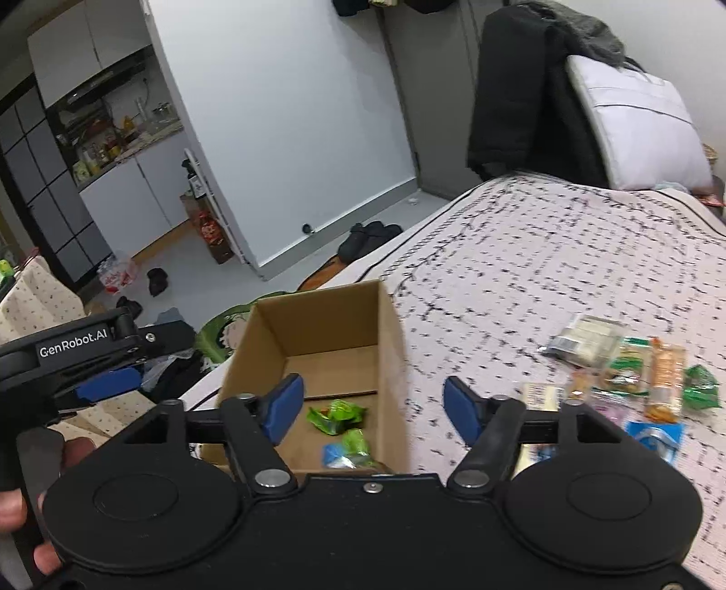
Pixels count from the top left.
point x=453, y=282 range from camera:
44.4 centimeters.
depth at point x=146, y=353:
14.5 centimeters.
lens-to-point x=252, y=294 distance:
136.8 centimeters.
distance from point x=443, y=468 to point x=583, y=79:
67.1 centimeters.
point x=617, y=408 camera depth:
23.5 centimeters.
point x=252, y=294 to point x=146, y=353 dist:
128.5 centimeters.
